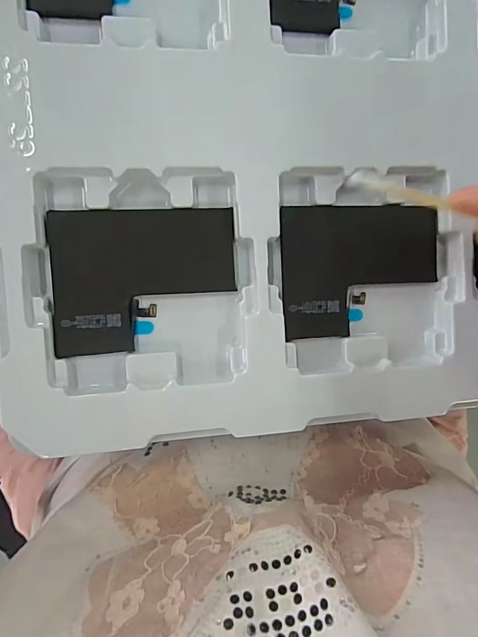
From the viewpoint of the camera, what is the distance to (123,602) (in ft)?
0.51

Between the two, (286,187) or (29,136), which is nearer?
(29,136)

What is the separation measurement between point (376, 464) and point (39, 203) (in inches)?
8.66

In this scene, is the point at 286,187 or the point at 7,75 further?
the point at 286,187

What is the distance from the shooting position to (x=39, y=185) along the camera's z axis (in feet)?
0.55

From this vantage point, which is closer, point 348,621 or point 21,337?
point 348,621

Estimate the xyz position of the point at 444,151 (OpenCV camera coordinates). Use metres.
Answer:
(0.095, -0.077, 0.187)

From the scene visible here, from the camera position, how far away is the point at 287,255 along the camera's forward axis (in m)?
0.19

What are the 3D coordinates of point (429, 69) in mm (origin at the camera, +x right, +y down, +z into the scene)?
(87, -113, 185)

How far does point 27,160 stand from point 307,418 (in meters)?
0.16

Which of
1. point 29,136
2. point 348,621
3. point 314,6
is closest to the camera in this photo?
point 348,621

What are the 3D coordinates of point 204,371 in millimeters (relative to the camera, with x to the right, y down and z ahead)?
(-16, 24, 188)

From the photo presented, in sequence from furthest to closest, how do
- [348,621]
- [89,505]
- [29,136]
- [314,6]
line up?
1. [89,505]
2. [314,6]
3. [29,136]
4. [348,621]

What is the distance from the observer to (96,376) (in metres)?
0.18

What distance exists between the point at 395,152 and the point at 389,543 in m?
0.17

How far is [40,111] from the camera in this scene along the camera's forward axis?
0.518 feet

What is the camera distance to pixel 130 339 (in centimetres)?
18.0

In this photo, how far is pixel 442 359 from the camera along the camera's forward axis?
193mm

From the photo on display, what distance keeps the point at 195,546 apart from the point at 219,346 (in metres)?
0.09

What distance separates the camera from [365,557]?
0.16 metres

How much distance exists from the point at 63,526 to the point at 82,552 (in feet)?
0.06

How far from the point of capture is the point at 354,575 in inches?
6.33
